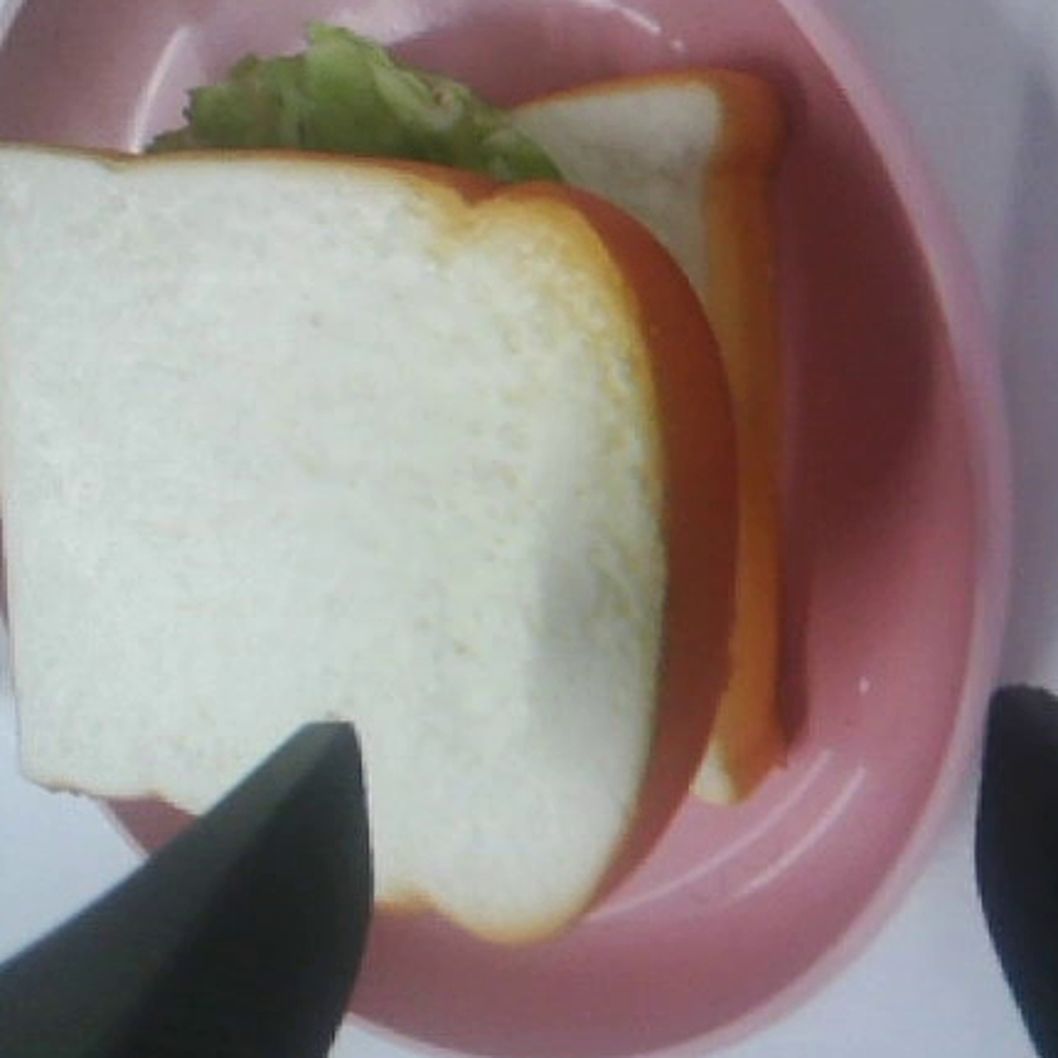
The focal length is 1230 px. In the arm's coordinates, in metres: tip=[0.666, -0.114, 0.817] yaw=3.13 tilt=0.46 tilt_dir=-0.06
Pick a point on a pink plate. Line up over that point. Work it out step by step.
Pink plate: at (766, 889)
Going straight down, the gripper lands at: (868, 528)
Error right in the picture ≈ -0.009 m
Error up in the picture ≈ -0.062 m
Picture right, in the arm's axes = (cos(yaw), sin(yaw)) = (cos(3.13), sin(3.13)) = (-1.000, 0.012)
Picture up, in the arm's axes = (-sin(yaw), cos(yaw)) = (-0.012, -1.000)
Move = error right × picture right + error up × picture up = -0.009 × (-1.000, 0.012) + (-0.062) × (-0.012, -1.000) = (0.010, 0.062) m
New position = tip + move = (0.666, -0.114) + (0.010, 0.062) = (0.676, -0.052) m
Length of the move = √(0.010² + 0.062²) = 0.063 m
Lined up already (within 0.02 m)? 0.063 ≥ 0.02, so no
